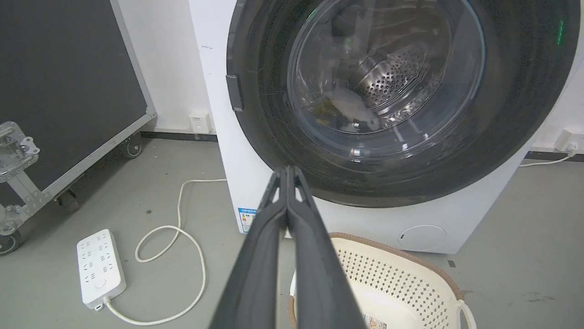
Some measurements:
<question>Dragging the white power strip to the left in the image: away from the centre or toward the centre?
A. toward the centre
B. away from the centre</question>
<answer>B. away from the centre</answer>
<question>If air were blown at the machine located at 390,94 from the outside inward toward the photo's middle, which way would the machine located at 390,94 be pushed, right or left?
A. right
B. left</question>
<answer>B. left</answer>
